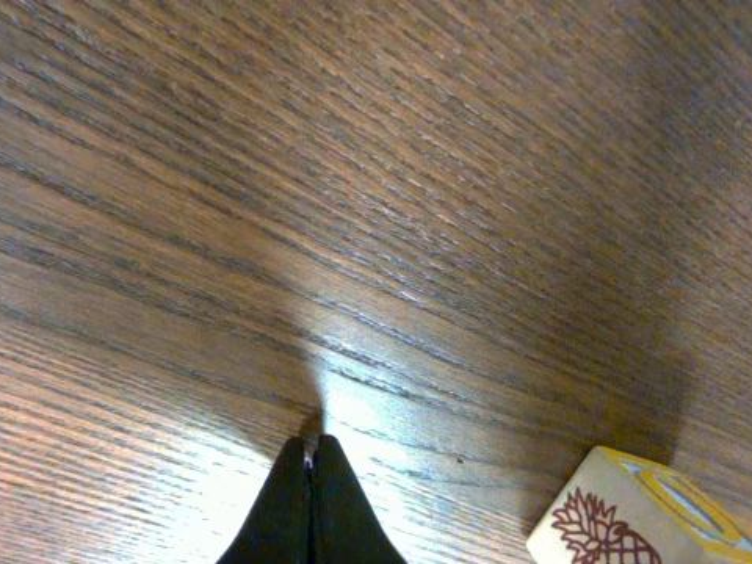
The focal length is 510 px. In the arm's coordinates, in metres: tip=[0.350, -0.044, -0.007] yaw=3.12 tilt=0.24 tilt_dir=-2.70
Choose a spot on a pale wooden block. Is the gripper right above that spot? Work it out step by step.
Pale wooden block: at (630, 516)
Going straight down, the gripper lands at: (307, 447)
Error right in the image ≈ 0.066 m
Error up in the image ≈ -0.017 m
Image right, in the arm's axes = (cos(yaw), sin(yaw)) = (cos(3.12), sin(3.12)) = (-1.000, 0.022)
Image up, in the arm's axes = (-sin(yaw), cos(yaw)) = (-0.022, -1.000)
Move = error right * image right + error up * image up = 0.066 * (-1.000, 0.022) + (-0.017) * (-0.022, -1.000) = (-0.066, 0.018) m
New position = tip + move = (0.350, -0.044) + (-0.066, 0.018) = (0.284, -0.026) m
Distance to move = sqrt((-0.066)^2 + 0.018^2) = 0.068 m
Lined up (within 0.02 m)? 0.068 >= 0.02, so no
